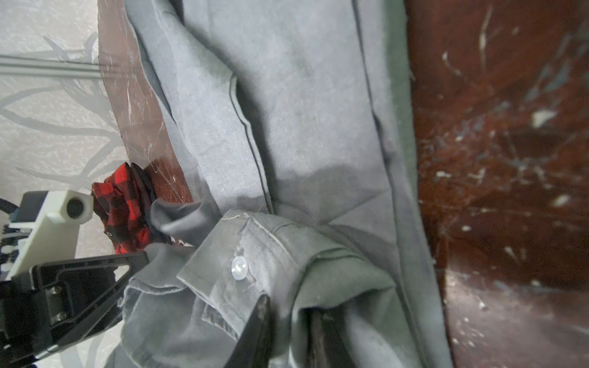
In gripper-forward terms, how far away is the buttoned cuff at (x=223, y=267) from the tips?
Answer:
Approx. 2.2 cm
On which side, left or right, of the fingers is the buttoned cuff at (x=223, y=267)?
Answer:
Left
